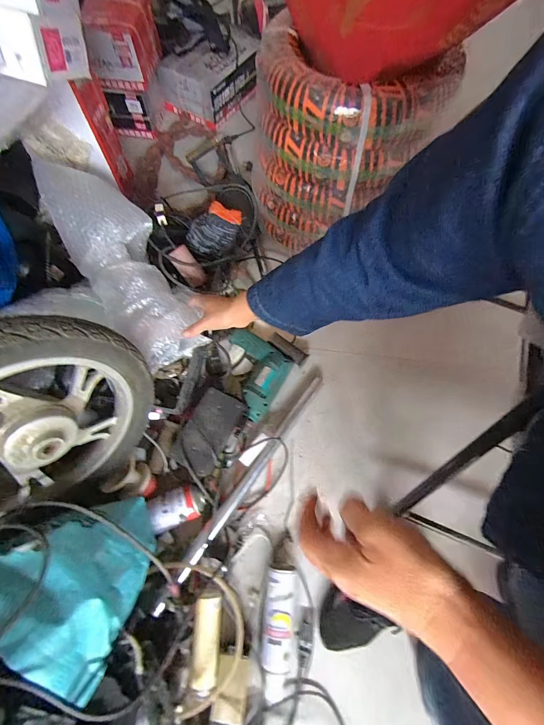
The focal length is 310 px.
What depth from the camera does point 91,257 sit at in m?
0.571

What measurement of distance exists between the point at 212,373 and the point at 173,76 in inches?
38.11

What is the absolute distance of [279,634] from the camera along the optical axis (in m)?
0.528

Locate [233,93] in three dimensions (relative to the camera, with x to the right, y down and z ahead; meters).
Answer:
(-0.128, -0.889, 1.016)

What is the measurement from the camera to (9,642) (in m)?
0.357

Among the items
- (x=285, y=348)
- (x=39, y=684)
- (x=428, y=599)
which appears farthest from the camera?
(x=285, y=348)

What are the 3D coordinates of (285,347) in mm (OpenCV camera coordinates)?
(33, -36, 736)

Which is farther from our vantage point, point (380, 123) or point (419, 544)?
point (380, 123)

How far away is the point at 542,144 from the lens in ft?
0.410

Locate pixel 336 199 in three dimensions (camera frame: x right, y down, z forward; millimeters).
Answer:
(136, -346, 653)

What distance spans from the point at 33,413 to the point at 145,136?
1.005 meters

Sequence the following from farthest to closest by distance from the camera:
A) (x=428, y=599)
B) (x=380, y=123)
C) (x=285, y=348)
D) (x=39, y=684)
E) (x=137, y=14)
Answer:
(x=137, y=14) → (x=285, y=348) → (x=380, y=123) → (x=39, y=684) → (x=428, y=599)

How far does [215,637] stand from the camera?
0.520 meters

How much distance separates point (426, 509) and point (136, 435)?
0.560 meters

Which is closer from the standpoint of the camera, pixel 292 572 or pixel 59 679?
pixel 59 679

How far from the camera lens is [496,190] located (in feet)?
0.491

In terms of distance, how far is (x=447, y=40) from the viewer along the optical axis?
47.3 centimetres

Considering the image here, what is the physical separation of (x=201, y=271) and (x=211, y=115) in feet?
2.203

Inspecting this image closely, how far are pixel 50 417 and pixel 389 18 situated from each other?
0.766 meters

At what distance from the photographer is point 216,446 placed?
62.5 centimetres

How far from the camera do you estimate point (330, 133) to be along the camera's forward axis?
1.792 ft

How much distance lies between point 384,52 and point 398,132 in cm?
11.4

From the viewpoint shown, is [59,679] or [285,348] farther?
[285,348]
